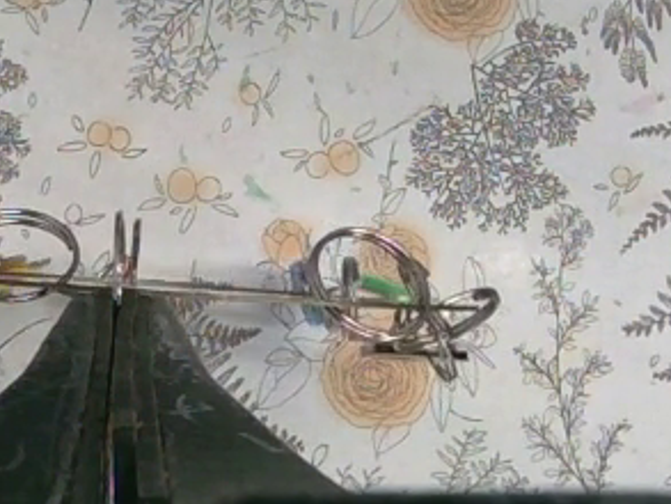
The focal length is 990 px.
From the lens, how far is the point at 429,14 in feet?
1.245

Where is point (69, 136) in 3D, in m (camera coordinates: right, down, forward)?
(-0.100, -0.043, 0.357)

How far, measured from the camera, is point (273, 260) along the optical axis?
368 millimetres

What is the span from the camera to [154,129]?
0.362 m

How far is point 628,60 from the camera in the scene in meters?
0.390

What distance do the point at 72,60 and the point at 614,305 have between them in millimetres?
220

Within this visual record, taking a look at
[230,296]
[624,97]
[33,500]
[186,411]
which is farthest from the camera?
[624,97]

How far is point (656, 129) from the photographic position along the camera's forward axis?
1.283 ft

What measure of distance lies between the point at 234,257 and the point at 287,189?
0.106 ft

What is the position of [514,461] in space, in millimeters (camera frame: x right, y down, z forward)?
(62, 75, 379)

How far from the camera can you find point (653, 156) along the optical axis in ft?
1.281

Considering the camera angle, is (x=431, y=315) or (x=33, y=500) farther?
(x=431, y=315)

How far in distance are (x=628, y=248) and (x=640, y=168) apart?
0.099 ft

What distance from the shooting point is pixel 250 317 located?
1.201 ft

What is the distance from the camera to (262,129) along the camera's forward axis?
1.209 ft

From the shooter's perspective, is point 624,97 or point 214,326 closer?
point 214,326

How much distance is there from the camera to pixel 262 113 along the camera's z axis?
1.210 ft

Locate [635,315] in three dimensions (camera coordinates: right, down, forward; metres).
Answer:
(0.106, 0.022, 0.387)

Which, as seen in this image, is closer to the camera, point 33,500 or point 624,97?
point 33,500

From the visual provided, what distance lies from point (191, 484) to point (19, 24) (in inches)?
12.47

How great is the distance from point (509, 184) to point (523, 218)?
0.044ft

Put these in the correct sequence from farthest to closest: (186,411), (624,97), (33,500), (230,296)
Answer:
1. (624,97)
2. (230,296)
3. (186,411)
4. (33,500)

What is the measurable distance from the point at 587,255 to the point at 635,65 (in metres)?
0.074
